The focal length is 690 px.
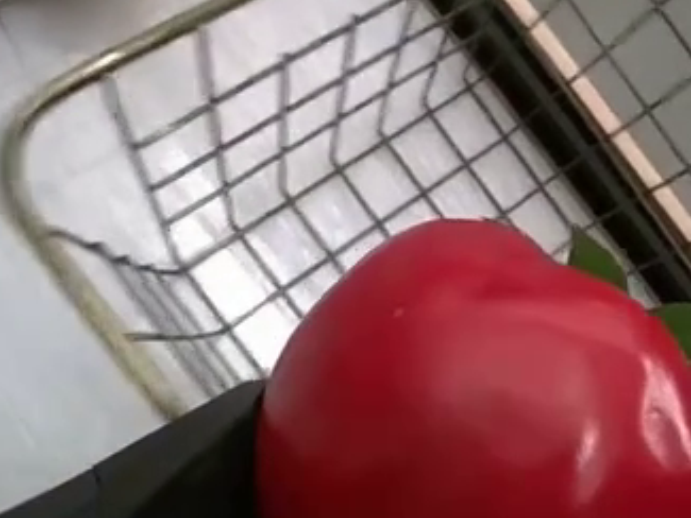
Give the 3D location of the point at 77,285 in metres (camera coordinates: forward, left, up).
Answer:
(0.151, 0.055, -0.006)

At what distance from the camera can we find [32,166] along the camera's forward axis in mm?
290

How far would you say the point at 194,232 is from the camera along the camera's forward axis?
295mm

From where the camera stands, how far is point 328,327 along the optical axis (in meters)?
0.10

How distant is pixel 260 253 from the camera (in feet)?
0.97

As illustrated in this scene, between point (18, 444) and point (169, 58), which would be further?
point (169, 58)

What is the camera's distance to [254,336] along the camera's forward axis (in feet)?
0.95

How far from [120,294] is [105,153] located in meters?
0.06

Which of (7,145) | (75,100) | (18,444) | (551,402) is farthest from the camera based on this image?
(75,100)

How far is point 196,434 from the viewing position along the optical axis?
0.09 meters

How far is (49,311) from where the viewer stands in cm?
27.8

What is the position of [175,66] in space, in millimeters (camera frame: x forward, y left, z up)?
(311, 71, 82)

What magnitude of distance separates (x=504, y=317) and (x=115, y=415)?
0.22 meters

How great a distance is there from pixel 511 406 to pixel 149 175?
24.5 centimetres

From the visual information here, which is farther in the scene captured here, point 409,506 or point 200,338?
point 200,338

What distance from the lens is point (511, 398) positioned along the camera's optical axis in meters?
0.08

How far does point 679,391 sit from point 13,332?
253 millimetres

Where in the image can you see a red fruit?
[502,449]
